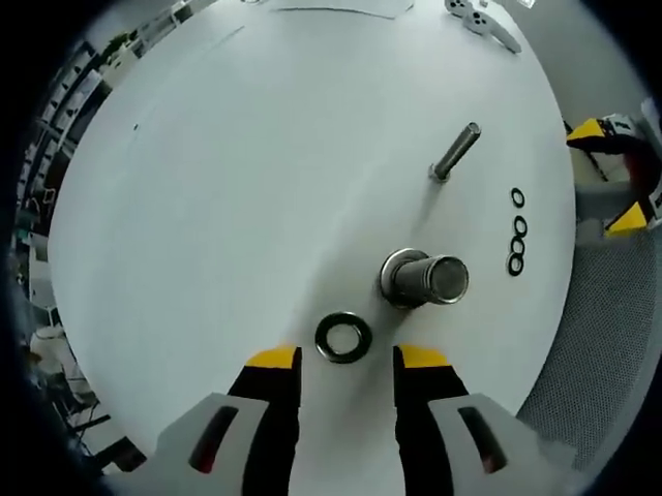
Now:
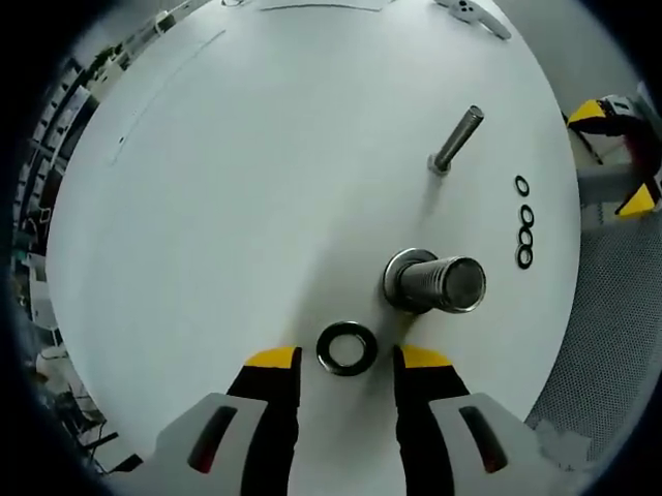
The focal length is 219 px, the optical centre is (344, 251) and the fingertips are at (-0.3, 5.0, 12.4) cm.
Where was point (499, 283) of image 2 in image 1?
[488, 286]
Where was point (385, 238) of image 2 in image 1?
[384, 238]
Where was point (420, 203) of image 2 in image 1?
[419, 208]
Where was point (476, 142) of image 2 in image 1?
[476, 153]
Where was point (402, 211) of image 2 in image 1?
[402, 214]
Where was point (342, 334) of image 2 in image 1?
[339, 324]
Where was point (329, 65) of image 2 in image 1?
[341, 72]
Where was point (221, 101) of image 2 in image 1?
[235, 99]
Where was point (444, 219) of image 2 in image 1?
[441, 224]
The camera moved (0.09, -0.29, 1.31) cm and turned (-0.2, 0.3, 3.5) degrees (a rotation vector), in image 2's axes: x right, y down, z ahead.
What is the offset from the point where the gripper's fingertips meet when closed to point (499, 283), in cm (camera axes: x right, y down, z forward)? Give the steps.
In image 1: (488, 286)
Lens distortion: too large to triangulate
Estimated depth ~ 13.0 cm
Right of the camera ~ 11.3 cm
Down from the camera ~ 2.4 cm
Offset = (right, down, depth) - fingertips = (11.3, 2.4, 13.0) - (-0.3, 5.0, 12.4) = (11.6, -2.6, 0.6) cm
Would the fingertips close on that exact spot? no
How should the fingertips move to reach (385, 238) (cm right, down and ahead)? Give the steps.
In image 1: (384, 238)
Lens distortion: small
Without the rotation = (384, 238) rotated by (0.2, -0.3, -3.5) degrees = (382, 235)
Parallax in x = 382 - 385 = -3 px, too small to triangulate
Estimated depth ~ 13.5 cm
Right of the camera = (x - centre x) * depth / focal length = (385 - 344) * 13.5 / 219 = 2.5 cm
Down from the camera = (y - centre y) * depth / focal length = (238 - 251) * 13.5 / 219 = -0.8 cm
Offset = (right, down, depth) - fingertips = (2.5, -0.8, 13.5) - (-0.3, 5.0, 12.4) = (2.8, -5.8, 1.1) cm
Would the fingertips close on that exact spot? no
